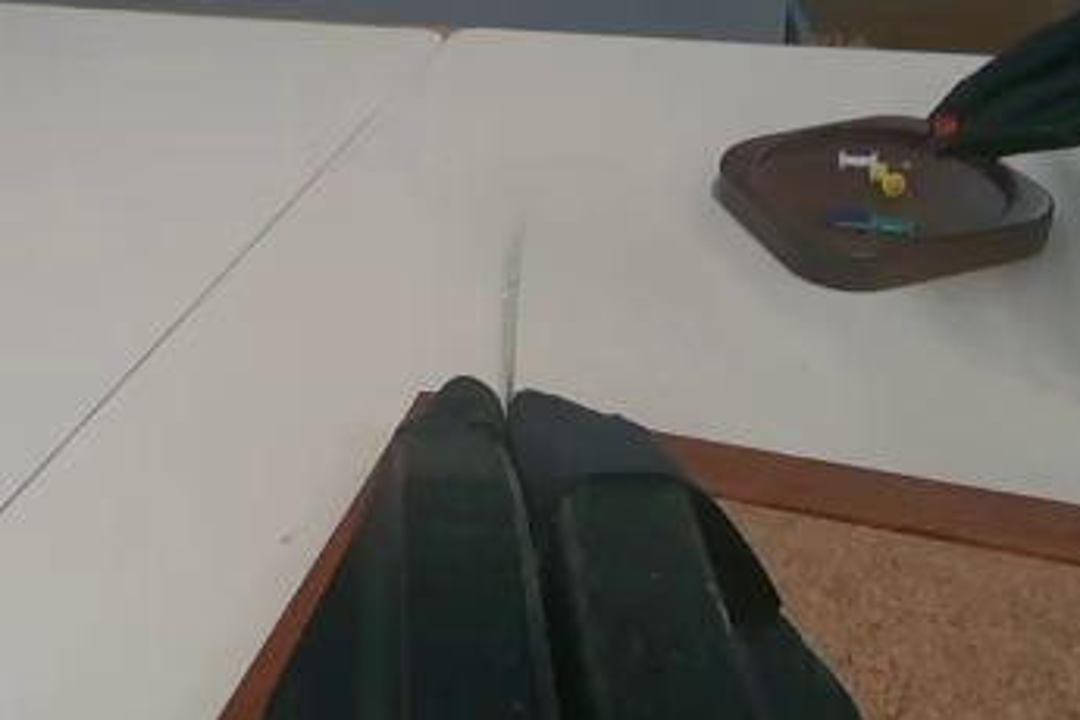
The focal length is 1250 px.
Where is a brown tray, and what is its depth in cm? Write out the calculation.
Pixel: (981, 214)
Opposite edges: (742, 223), (1030, 180)
Size in the image = sqrt((1030 - 742)^2 + (223 - 180)^2) = 291 px
Actual size: about 9.3 cm
Depth = focal length * actual size / size in the image = 1250 * 9.3 / 291 = 39.9 cm
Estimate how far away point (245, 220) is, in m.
0.466
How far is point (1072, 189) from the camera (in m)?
0.428
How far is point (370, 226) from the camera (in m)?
0.452
